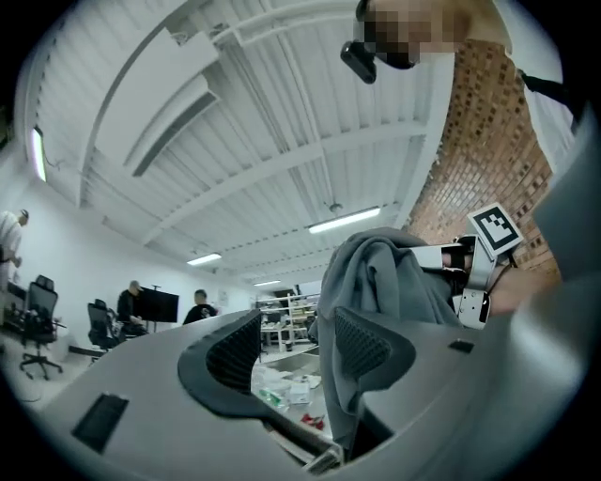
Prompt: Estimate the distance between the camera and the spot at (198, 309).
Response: The spot at (198, 309) sits about 184 cm away.

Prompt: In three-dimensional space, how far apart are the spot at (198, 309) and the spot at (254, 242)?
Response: My estimate is 201 cm.

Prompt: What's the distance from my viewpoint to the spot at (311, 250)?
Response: I'd estimate 431 cm.

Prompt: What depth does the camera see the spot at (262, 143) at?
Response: 143 cm or so.

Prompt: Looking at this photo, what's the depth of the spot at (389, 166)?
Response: Looks like 184 cm.

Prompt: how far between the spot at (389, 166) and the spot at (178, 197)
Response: Looks like 340 cm.

